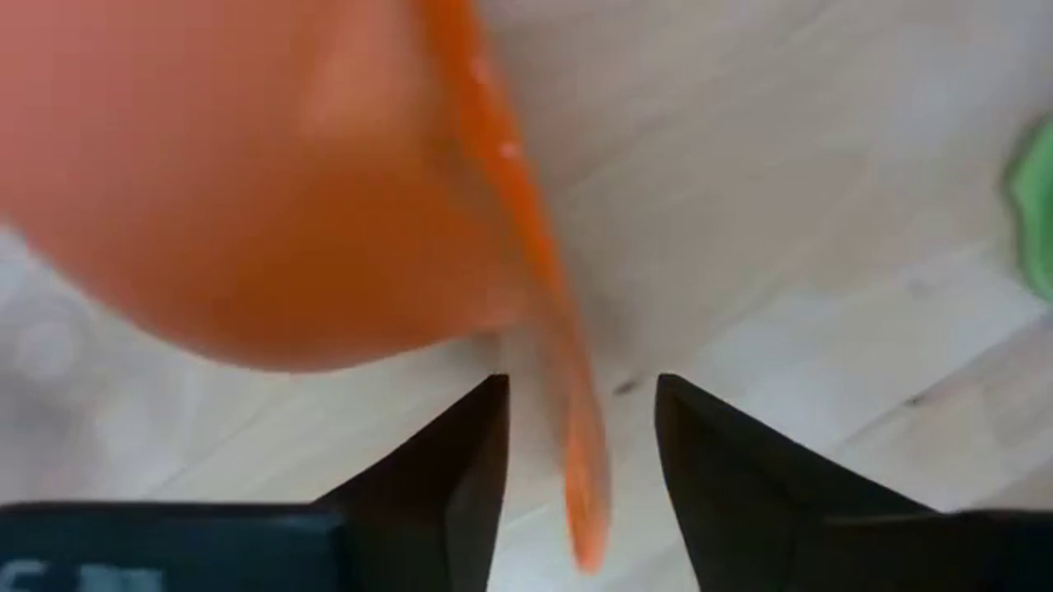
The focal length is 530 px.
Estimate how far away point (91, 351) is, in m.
0.105
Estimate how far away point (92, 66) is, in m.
0.087
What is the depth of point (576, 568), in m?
0.148
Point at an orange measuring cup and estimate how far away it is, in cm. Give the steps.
Location: (265, 171)
Edges: (78, 284), (565, 284)
Size in the image = 565 - 78 = 487 px
True size ≈ 9.3 cm
Depth = focal length · true size / size in the image = 530 · 9.3 / 487 = 10.1 cm
